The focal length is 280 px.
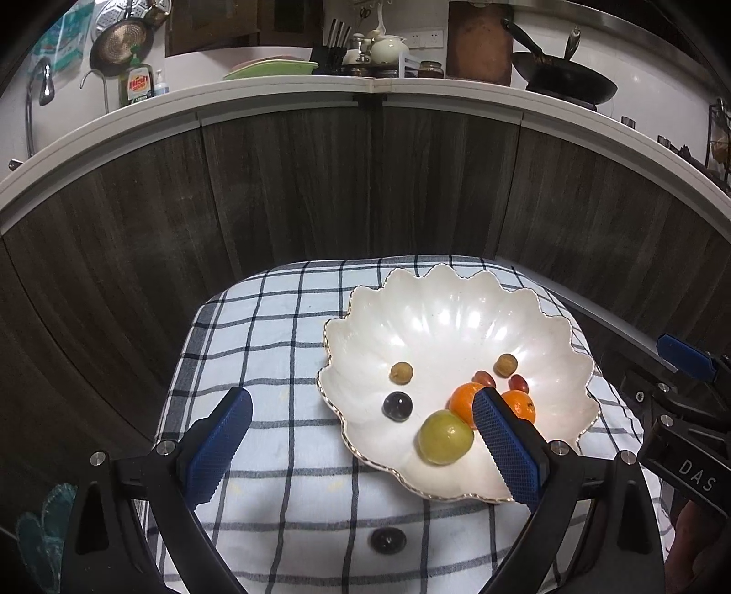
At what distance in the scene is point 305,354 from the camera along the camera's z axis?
0.33m

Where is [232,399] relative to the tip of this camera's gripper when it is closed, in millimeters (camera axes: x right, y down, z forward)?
(-48, -2, -37)

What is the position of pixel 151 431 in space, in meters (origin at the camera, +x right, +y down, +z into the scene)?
(-0.508, 0.289, 0.490)

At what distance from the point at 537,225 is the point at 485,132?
0.733 ft

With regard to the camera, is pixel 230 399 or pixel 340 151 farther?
pixel 340 151

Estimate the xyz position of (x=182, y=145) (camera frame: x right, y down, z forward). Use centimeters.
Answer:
(-29.3, -27.1, 33.0)

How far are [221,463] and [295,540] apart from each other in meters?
0.17

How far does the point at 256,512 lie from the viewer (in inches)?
7.26

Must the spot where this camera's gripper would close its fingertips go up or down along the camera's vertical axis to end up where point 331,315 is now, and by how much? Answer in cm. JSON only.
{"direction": "up", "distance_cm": 3.0}

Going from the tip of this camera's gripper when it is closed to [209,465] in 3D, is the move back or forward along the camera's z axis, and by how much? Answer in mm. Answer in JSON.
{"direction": "back", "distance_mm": 63}

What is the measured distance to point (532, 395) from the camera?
0.26 meters

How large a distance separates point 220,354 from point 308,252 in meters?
0.42

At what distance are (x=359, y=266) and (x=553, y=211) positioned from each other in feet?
1.36

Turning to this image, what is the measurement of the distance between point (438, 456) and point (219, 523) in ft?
0.66

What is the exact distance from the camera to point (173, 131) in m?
0.30

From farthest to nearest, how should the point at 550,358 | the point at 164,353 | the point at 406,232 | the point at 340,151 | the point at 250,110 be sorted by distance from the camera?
1. the point at 406,232
2. the point at 340,151
3. the point at 164,353
4. the point at 250,110
5. the point at 550,358

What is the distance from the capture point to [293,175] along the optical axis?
537 millimetres

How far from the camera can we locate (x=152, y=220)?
351 mm

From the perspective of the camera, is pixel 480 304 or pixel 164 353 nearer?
pixel 480 304

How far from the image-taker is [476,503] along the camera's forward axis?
193mm

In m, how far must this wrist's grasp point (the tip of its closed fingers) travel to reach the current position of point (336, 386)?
0.11

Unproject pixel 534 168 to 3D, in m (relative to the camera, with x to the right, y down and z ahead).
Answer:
(0.344, -0.286, 0.428)

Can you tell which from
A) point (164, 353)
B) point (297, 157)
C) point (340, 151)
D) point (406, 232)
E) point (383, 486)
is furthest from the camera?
point (406, 232)

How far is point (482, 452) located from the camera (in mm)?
225

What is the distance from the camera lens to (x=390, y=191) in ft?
2.31

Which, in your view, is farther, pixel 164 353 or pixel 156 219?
pixel 164 353

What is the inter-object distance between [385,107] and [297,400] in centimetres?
67.6
